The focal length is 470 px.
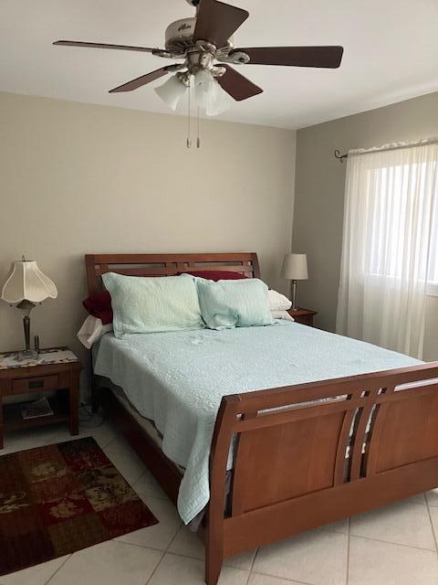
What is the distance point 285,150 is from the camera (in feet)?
14.9

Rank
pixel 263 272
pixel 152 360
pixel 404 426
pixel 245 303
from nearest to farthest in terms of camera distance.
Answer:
1. pixel 404 426
2. pixel 152 360
3. pixel 245 303
4. pixel 263 272

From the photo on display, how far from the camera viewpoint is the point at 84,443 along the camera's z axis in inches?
123

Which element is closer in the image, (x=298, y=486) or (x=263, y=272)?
(x=298, y=486)

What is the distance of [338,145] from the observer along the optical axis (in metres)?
4.08

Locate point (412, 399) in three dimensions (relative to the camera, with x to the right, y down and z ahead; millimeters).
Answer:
(905, 501, 2209)

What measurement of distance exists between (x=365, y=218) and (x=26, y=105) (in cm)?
269

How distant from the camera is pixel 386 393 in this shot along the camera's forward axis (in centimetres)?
210

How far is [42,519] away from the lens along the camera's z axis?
2.31 meters

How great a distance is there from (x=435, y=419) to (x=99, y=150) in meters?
2.99

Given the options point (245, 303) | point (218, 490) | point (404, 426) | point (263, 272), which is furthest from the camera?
point (263, 272)

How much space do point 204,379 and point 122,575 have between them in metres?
0.89

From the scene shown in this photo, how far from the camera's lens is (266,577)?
6.42 feet

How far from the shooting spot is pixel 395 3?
2.03m

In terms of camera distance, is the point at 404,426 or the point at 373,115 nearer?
the point at 404,426

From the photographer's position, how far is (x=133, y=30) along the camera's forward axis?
2.31m

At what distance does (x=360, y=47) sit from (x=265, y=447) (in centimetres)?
208

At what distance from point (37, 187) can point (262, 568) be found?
291 centimetres

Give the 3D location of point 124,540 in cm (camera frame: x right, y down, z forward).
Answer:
(-43, 114, 217)

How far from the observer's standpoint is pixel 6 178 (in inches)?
135

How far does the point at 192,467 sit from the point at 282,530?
1.73 ft

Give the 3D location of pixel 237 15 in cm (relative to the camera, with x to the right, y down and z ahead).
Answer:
(6, -91, 156)

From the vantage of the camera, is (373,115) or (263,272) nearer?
(373,115)
